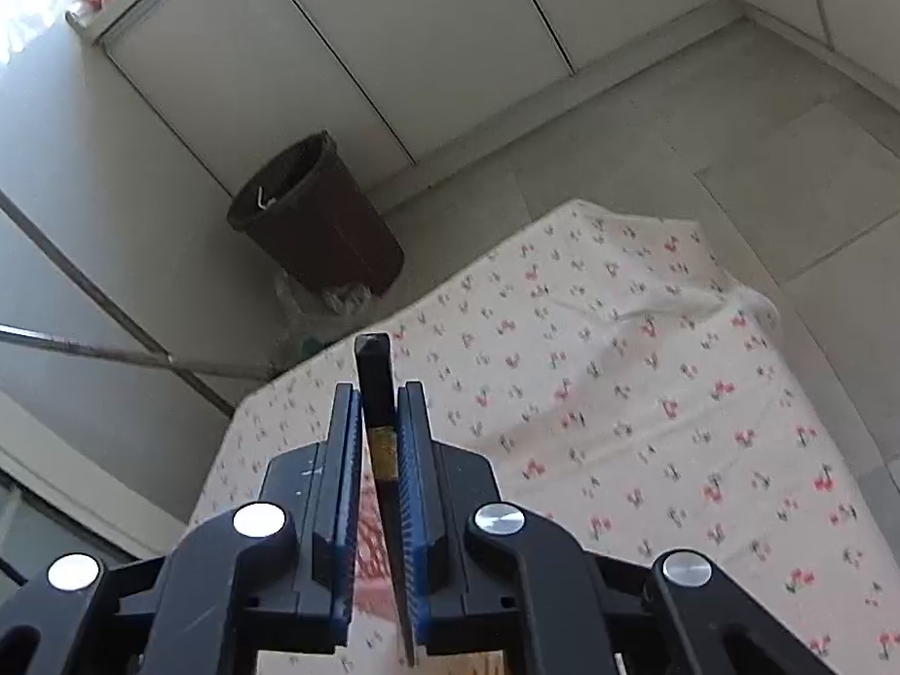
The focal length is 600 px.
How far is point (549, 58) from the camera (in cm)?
118.5
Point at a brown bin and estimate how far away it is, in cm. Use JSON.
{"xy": [305, 213], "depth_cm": 107.2}
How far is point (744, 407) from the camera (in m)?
0.35
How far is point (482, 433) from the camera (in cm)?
46.9
